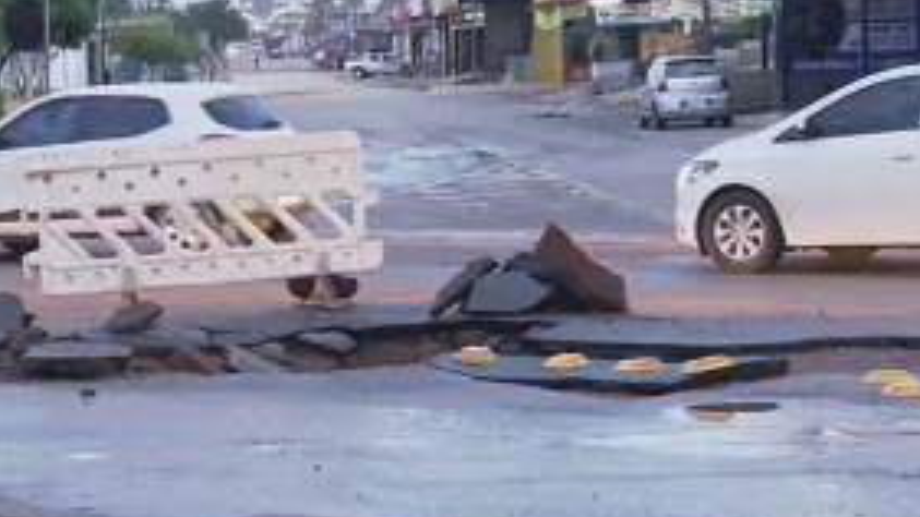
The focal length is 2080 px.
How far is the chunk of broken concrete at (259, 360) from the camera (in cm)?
1207.8
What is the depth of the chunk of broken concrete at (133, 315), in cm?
1254.7
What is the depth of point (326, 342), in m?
12.320
